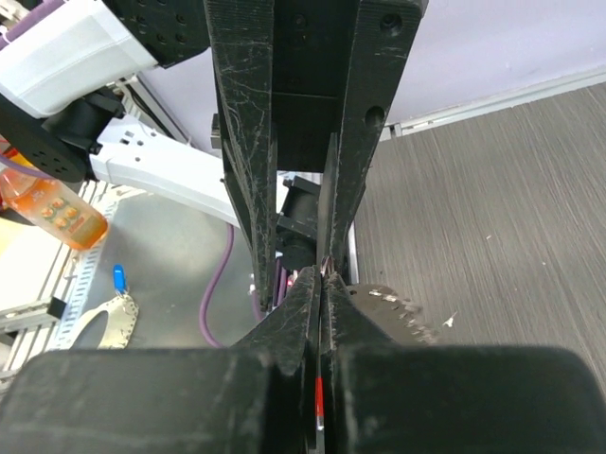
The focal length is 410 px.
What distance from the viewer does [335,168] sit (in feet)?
0.519

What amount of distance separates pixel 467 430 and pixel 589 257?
0.505 m

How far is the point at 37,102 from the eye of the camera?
0.362 meters

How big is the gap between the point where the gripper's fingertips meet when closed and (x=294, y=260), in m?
0.298

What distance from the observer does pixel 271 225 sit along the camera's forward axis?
0.514ft

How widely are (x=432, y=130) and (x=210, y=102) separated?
14.56 inches

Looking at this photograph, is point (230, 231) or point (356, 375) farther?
point (230, 231)

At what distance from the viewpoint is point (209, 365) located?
0.034 m

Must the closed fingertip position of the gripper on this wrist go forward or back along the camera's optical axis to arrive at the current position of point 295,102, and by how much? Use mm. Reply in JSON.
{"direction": "forward", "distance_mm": 23}

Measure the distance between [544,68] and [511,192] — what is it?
28.0cm

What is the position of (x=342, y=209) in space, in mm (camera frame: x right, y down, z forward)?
(16, -7, 158)

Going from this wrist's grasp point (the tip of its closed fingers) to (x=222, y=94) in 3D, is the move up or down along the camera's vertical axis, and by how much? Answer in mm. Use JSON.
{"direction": "up", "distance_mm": 66}

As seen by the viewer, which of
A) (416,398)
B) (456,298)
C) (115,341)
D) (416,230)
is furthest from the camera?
(115,341)

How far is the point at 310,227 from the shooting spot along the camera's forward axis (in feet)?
1.412

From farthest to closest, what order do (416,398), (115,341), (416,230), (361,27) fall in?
(115,341), (416,230), (361,27), (416,398)

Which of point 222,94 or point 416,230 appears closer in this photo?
point 222,94

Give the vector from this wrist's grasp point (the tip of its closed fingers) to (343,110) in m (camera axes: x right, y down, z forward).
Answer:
(0.008, -0.063, 0.003)

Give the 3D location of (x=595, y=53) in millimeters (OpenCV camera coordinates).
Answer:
(466, -277, 620)

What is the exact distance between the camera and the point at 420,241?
0.524m

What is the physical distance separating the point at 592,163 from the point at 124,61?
20.96 inches

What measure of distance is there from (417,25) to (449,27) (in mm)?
545

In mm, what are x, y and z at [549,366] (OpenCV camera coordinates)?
(21, 12, 33)

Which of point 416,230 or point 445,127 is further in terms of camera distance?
point 445,127

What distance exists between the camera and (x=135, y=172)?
0.420 m

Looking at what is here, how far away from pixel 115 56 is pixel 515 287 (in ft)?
1.448

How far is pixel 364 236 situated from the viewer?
22.10 inches

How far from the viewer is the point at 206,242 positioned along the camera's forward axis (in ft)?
2.185
